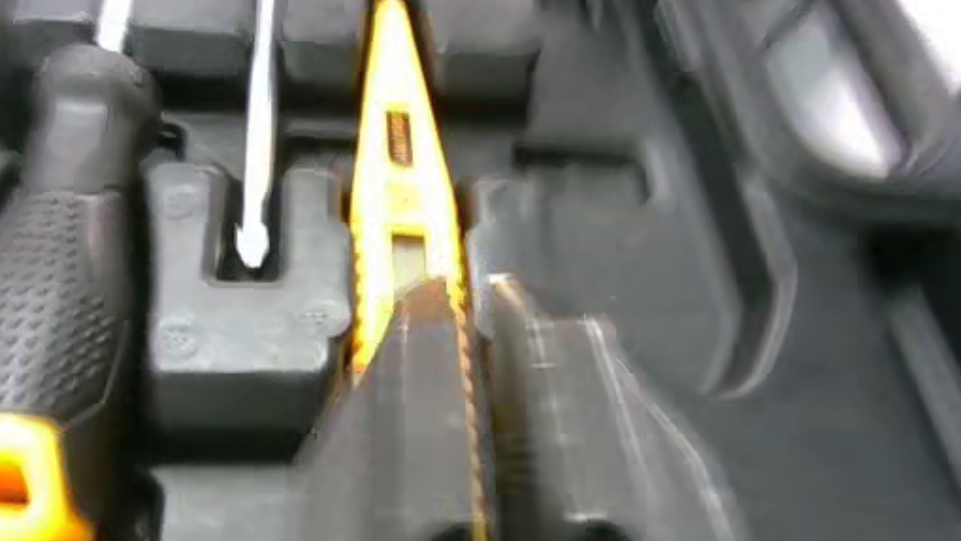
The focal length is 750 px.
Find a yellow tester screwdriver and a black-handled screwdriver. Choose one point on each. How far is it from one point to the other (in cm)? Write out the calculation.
Yellow tester screwdriver: at (390, 172), depth ~ 12.5 cm
Black-handled screwdriver: at (21, 345), depth ~ 9.1 cm
Difference in the image plane ~ 5.2 cm
Depth difference = 12.5 - 9.1 = 3.4 cm
Distance = sqrt(difference in the image plane**2 + depth difference**2) = sqrt(5.2**2 + 3.4**2) = 6.2 cm
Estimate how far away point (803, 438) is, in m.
0.118
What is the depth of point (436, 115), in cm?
14.9
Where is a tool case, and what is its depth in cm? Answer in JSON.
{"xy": [888, 360], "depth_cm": 12.9}
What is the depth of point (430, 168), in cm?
12.6
